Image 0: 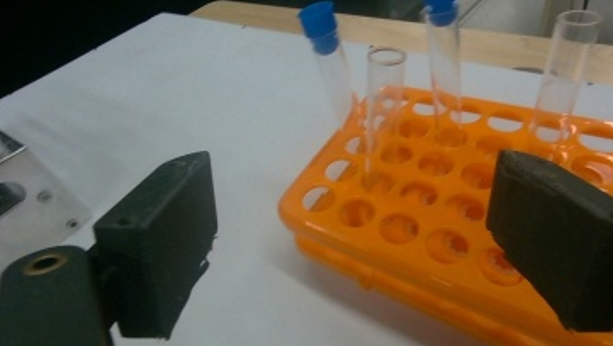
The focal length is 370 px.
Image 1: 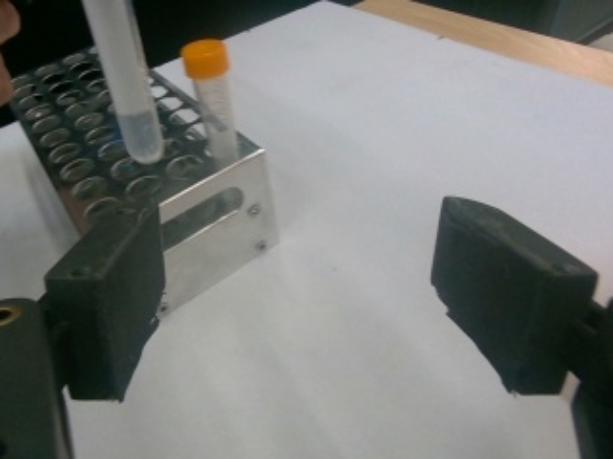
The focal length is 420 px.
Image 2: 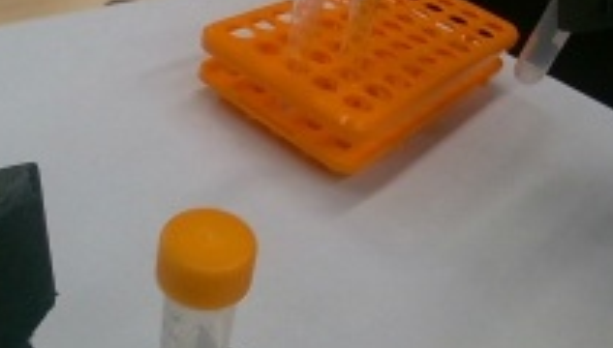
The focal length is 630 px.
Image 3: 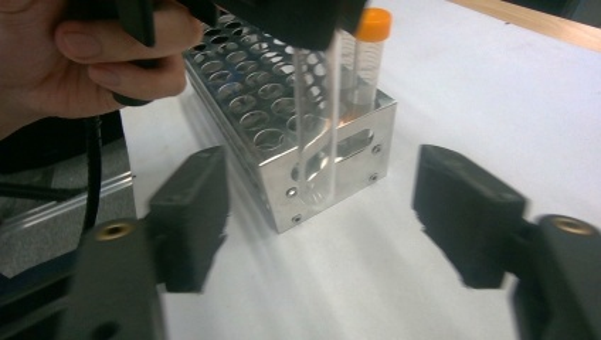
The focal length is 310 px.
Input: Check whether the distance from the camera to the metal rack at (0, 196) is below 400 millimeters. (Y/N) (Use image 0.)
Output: Y
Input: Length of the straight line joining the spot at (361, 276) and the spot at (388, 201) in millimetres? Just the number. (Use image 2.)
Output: 66
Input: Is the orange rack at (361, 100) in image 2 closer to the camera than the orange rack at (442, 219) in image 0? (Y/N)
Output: N
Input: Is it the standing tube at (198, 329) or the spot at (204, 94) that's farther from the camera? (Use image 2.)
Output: spot at (204, 94)
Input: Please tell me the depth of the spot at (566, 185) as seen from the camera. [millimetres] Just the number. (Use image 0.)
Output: 74
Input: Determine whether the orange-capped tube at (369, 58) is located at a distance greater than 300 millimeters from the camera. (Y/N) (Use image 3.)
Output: N
